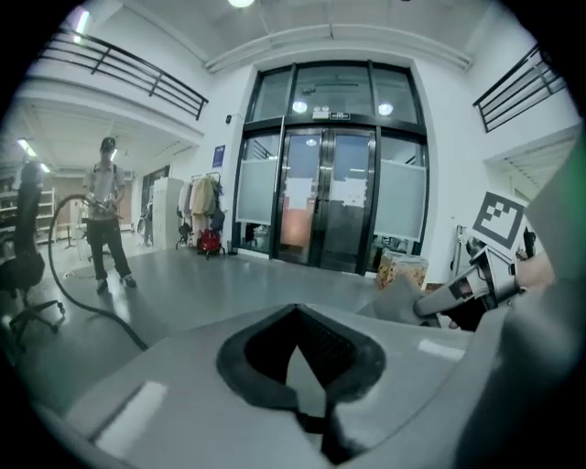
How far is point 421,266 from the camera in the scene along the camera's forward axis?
4.624ft

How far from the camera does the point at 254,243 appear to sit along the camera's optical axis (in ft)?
8.75

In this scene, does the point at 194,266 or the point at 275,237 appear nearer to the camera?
the point at 194,266

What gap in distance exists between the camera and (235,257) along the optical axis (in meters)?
2.37

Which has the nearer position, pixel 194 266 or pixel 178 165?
pixel 194 266

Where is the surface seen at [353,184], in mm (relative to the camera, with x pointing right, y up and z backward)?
(917, 791, -1974)

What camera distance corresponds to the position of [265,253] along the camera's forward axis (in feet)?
8.28

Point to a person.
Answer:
(106,220)

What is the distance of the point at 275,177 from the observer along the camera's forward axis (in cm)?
226.2

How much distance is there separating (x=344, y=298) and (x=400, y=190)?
1827mm

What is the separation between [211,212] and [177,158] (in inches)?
93.54

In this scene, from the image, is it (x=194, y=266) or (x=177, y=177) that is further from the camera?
(x=177, y=177)

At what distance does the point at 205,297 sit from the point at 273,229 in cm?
151.7

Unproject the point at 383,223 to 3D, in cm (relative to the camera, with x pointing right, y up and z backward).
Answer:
(138.8, 19.3, -194.5)

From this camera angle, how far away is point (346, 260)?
84.80 inches

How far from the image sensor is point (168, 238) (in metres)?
2.38

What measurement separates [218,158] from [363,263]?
3216 millimetres

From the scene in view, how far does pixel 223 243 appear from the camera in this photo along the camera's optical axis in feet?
8.03

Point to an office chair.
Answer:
[26,266]
